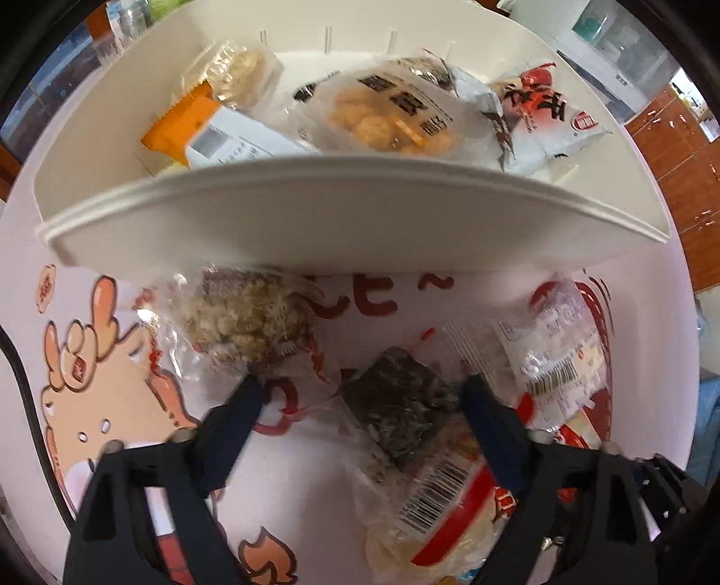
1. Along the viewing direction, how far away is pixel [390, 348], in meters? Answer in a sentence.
The camera sees pixel [390, 348] at a depth of 0.131 m.
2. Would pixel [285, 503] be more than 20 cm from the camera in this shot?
No
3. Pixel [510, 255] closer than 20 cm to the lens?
Yes
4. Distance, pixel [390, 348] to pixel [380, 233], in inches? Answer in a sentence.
The actual distance between pixel [390, 348] and pixel [380, 233] is close to 2.4 in.
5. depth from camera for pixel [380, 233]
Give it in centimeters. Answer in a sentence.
The depth of pixel [380, 233] is 8.7 cm.
